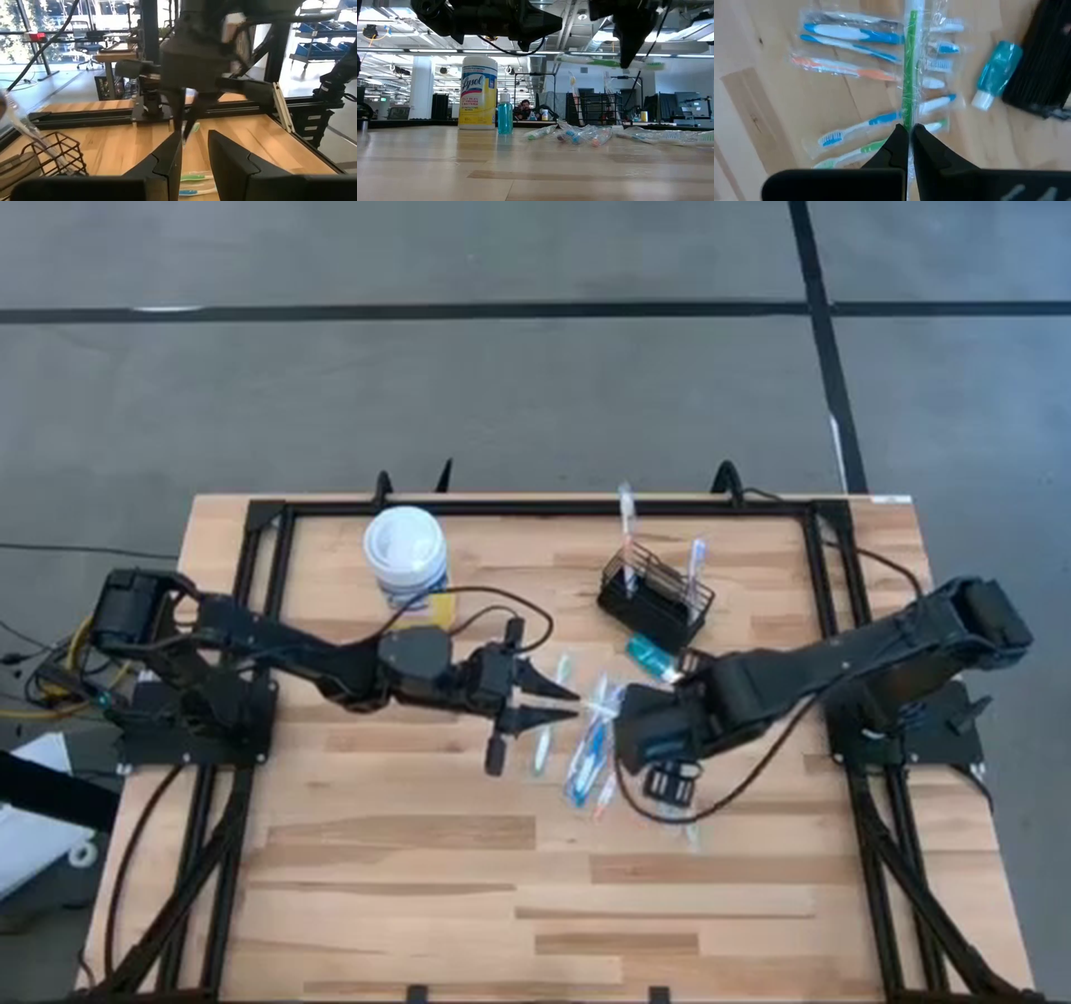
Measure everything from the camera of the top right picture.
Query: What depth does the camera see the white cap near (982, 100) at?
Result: approximately 23.2 centimetres
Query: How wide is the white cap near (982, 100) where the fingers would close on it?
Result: approximately 2.2 centimetres
